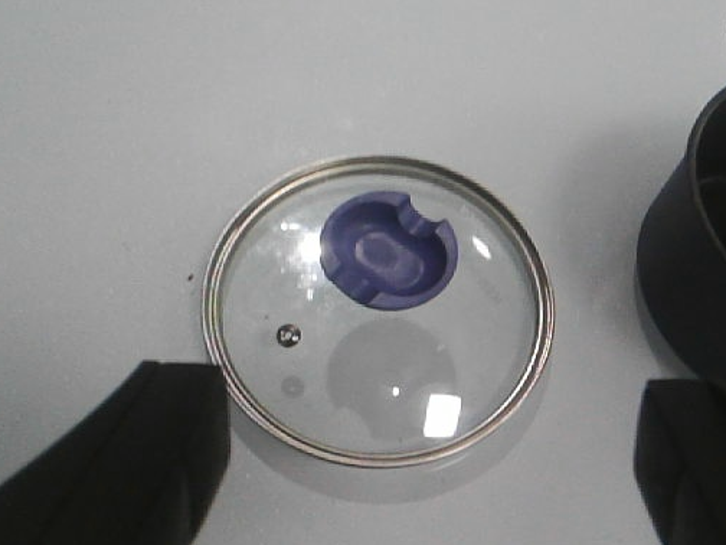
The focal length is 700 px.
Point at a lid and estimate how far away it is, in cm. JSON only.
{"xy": [379, 302], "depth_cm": 29.7}
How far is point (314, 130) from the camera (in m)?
0.41
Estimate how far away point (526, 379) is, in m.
0.34
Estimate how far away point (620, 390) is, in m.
0.35
